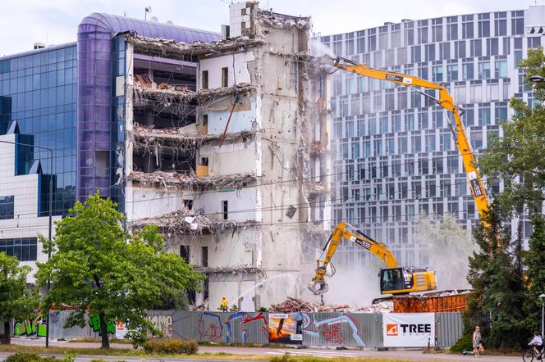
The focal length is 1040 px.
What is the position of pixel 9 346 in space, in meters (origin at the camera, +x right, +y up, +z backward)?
(-16.03, -10.13, -63.56)

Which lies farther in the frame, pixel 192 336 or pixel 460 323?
pixel 192 336

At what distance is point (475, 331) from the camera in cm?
5362

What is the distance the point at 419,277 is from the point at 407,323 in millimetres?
14092

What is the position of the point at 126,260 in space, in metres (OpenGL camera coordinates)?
(-8.67, -4.76, -62.09)

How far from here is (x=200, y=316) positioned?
237 feet

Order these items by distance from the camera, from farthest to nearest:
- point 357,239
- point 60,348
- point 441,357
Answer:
1. point 357,239
2. point 60,348
3. point 441,357

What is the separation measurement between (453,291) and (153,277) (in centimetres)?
2088

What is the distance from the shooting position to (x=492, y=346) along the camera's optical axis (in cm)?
5553

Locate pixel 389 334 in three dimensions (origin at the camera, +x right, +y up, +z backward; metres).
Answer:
(6.82, -8.97, -60.78)

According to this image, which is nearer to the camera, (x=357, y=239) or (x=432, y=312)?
(x=432, y=312)

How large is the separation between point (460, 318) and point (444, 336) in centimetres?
136

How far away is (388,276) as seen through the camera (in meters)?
74.4

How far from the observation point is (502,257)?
55.3 m

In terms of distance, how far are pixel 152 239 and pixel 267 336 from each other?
31.6ft

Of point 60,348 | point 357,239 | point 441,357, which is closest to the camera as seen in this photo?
point 441,357

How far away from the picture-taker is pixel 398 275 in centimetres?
7394

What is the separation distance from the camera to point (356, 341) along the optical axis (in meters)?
62.4

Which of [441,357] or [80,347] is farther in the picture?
[80,347]

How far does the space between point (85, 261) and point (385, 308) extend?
24308 millimetres

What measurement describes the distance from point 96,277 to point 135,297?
8.71 ft

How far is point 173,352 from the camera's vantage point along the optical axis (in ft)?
185

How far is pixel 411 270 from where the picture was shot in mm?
74625
